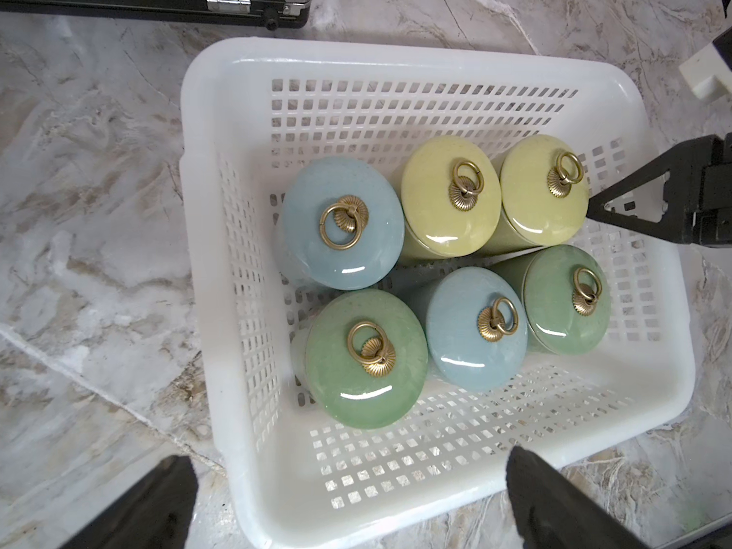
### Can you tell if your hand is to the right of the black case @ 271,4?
yes

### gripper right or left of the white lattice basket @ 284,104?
right

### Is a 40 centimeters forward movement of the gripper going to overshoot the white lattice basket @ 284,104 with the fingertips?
yes

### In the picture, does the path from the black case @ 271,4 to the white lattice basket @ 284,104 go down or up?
down

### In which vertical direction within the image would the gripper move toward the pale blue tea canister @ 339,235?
up

